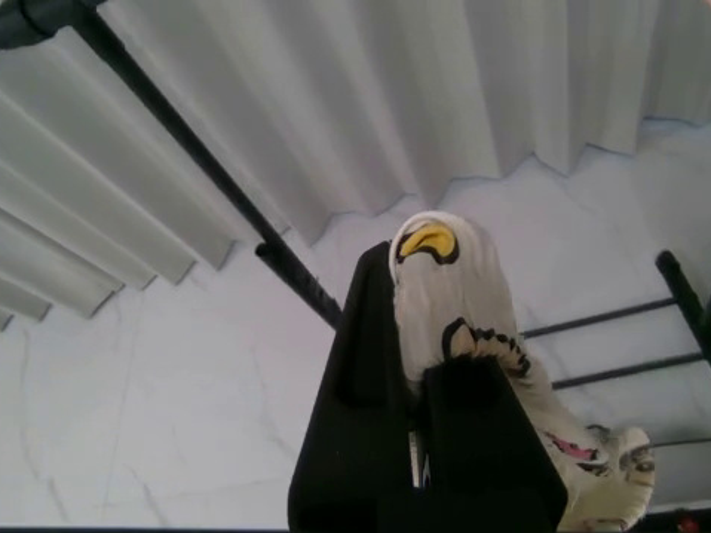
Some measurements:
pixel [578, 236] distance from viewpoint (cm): 130.1
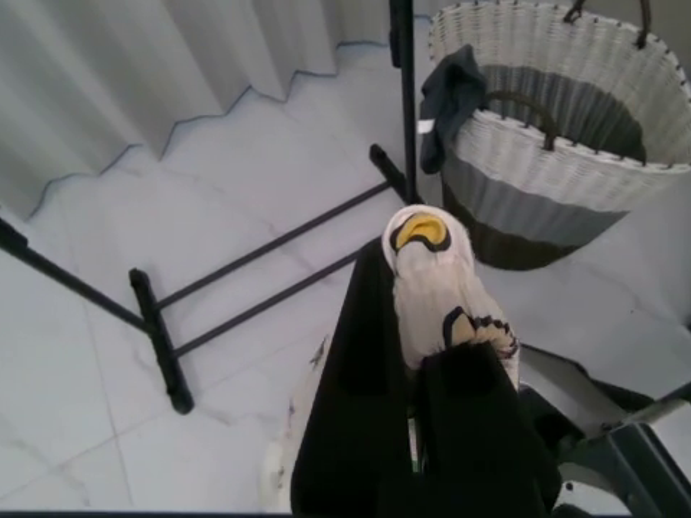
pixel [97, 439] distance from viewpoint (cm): 101.9
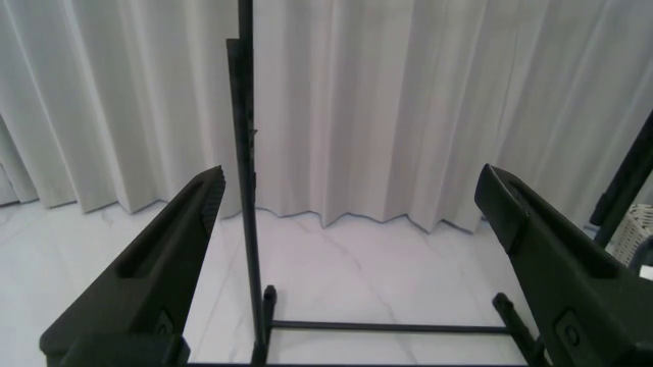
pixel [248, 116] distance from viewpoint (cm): 47.5
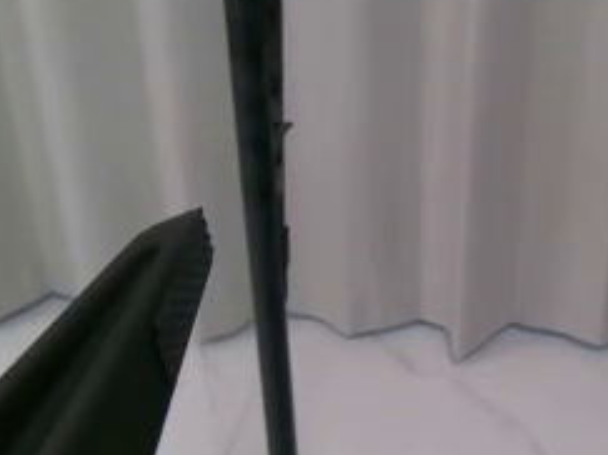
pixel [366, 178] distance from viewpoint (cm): 123.0
